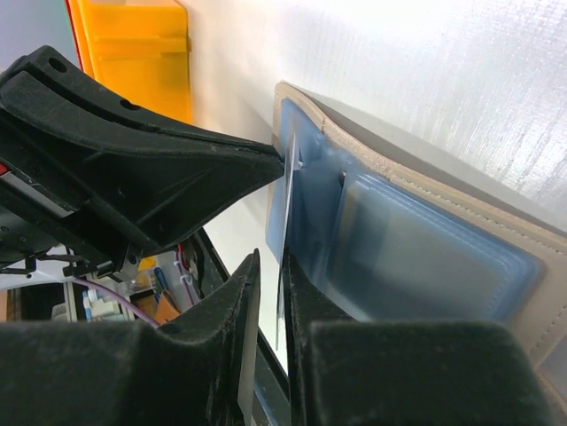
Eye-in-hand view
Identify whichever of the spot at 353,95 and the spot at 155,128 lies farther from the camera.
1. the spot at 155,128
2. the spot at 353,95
1. the spot at 155,128
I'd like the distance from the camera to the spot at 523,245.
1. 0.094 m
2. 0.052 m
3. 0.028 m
1. 0.094 m
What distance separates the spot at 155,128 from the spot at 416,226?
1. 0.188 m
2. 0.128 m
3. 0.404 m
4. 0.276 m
2. 0.128 m
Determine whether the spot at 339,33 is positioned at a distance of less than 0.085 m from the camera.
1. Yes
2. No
2. No
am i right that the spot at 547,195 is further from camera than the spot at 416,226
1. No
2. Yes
1. No
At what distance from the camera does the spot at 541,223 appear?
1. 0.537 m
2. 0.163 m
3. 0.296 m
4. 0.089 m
4. 0.089 m
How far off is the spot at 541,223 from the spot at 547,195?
0.007 m.
